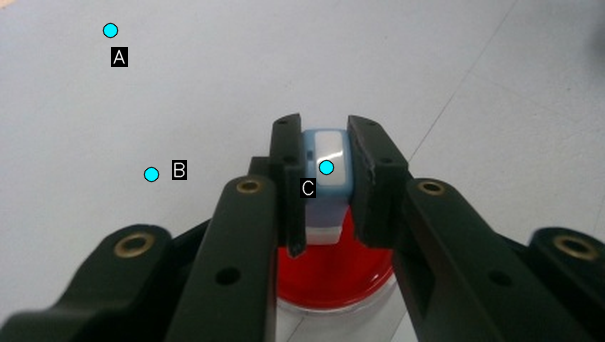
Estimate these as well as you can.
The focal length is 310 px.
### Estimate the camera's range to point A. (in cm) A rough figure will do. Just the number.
22

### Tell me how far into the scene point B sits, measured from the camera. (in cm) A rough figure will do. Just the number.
16

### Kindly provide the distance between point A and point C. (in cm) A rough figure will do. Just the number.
21

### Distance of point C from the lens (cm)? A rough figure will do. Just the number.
10

